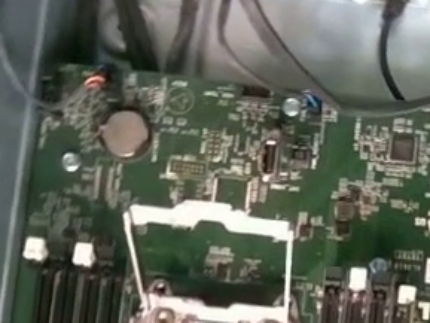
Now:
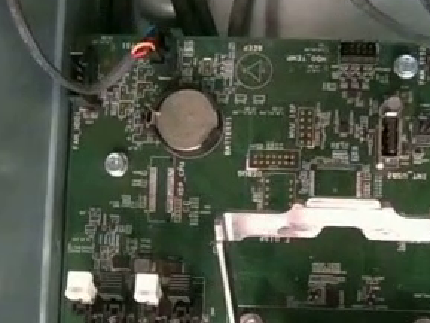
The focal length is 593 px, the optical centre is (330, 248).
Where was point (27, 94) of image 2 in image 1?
[7, 107]
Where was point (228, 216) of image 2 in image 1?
[134, 207]
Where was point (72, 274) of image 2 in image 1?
[29, 239]
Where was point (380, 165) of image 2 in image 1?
[265, 179]
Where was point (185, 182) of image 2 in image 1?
[121, 179]
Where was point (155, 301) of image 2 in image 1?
[89, 264]
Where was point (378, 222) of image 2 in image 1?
[233, 219]
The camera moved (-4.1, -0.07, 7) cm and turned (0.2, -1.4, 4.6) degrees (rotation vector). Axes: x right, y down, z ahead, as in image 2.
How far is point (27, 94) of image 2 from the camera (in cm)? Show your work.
Same point in image 1: (7, 107)
Lens distortion: small
With the camera's turn undone = (7, 107) rotated by (-0.2, 1.4, -4.6) degrees = (16, 136)
Parallax in y = 136 − 94 = 42 px
Pixels from centre = 136 − 248 = -112 px
Depth = (focal length × move down − pixels from centre × move ahead) ÷ parallax = (593 × (-0.07) − (-112) × 7) ÷ 42 = (-41.51 − (-784)) ÷ 42 = 742.49 ÷ 42 = 17.7 cm
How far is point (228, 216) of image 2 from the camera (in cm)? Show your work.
Same point in image 1: (134, 207)
Lens distortion: small
With the camera's turn undone = (134, 207) rotated by (-0.2, 1.4, -4.6) degrees = (147, 225)
Parallax in x = 147 − 228 = -81 px
Pixels from centre = 147 − 330 = -183 px
Depth = (focal length × move right − pixels from centre × move ahead) ÷ parallax = (593 × (-4.1) − (-183) × 7) ÷ (-81) = (-2431.3 − (-1281)) ÷ (-81) = -1150.3 ÷ (-81) = 14.2 cm
